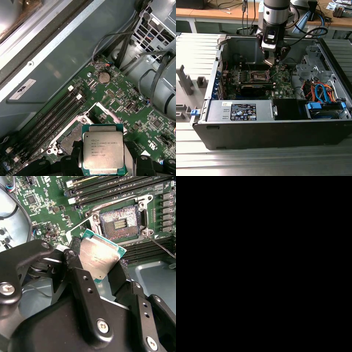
measured distance the spot at pixel [0, 123] to the cpu cover at pixel [100, 107] = 6 inches
the spot at pixel [153, 153] distance from viewpoint = 10 inches
the cpu cover at pixel [100, 107] distance from lens = 10 inches
the spot at pixel [31, 48] camera range = 5 inches
the spot at pixel [29, 132] observed depth = 10 inches
the spot at pixel [18, 35] or the spot at pixel [124, 18] nearer camera = the spot at pixel [124, 18]
